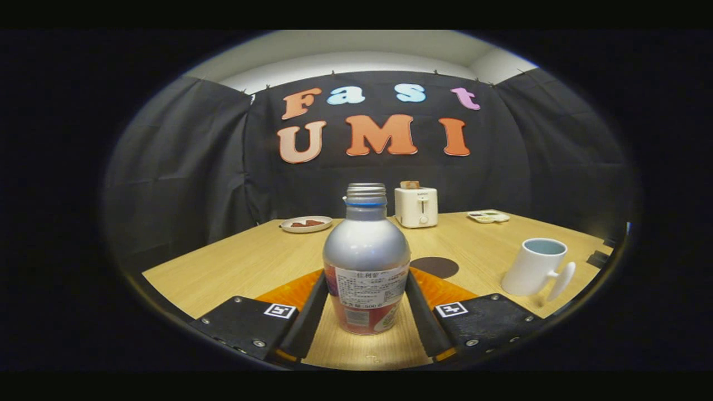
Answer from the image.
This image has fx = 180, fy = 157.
> Work out how far the spot at [453, 199] is from the camera's viewpoint.
[a] 18.0 inches
[b] 186.1 inches
[c] 39.3 inches
[d] 85.5 inches
[c] 39.3 inches
> How far from the camera would you say the spot at [456, 162] is?
[a] 18.8 inches
[b] 37.4 inches
[c] 74.4 inches
[b] 37.4 inches
> Tell me the distance between the camera and the silver bottle at [366, 250].
[a] 4.3 inches
[b] 3.1 inches
[c] 6.0 inches
[d] 2.2 inches
[a] 4.3 inches
> Estimate how far from the lens the white toaster at [416, 207] is.
[a] 11.6 inches
[b] 25.0 inches
[b] 25.0 inches
> How much distance separates the camera from the spot at [370, 143]?
[a] 21.2 inches
[b] 37.8 inches
[b] 37.8 inches
> Can you tell me which is farther away, the spot at [335, 256] or the spot at [414, 147]?
[a] the spot at [414, 147]
[b] the spot at [335, 256]
[a] the spot at [414, 147]
> What's the camera depth reading for the spot at [488, 98]?
[a] 31.3 inches
[b] 20.7 inches
[a] 31.3 inches
